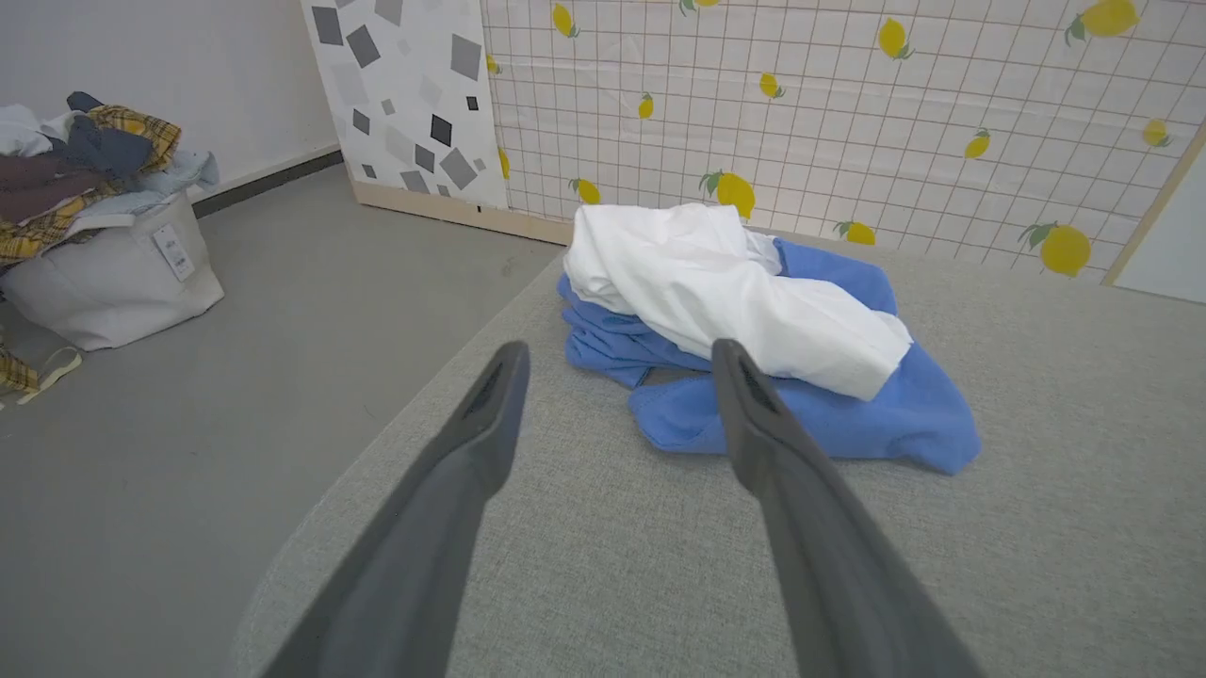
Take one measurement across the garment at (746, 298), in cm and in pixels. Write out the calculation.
Actual size ≈ 19.1 cm
Endpoints: (578, 212), (891, 373)
Size in pixels = √((891 - 578)² + (373 - 212)²) = 352 px
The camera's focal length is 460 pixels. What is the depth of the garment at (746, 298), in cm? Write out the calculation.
Distance from the camera = focal length × actual size / size in pixels = 460 × 19.1 / 352 = 25.0 cm
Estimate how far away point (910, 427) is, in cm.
22.8
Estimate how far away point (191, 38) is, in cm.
125.0
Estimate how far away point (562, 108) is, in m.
1.01
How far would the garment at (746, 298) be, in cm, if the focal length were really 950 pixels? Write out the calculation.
Distance from the camera = focal length × actual size / size in pixels = 950 × 19.1 / 352 = 51.5 cm
